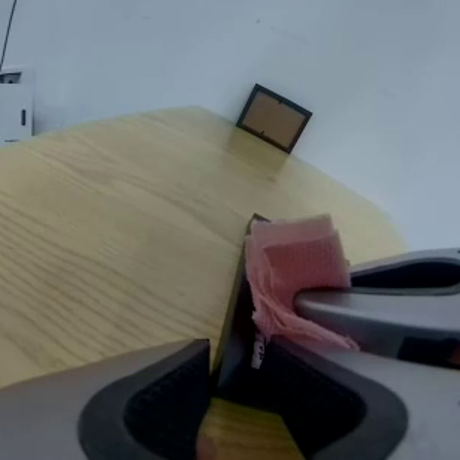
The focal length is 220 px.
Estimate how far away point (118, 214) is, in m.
0.155
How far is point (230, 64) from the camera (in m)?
0.463
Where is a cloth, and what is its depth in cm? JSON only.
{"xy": [294, 266], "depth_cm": 11.0}
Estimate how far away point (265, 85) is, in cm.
47.4
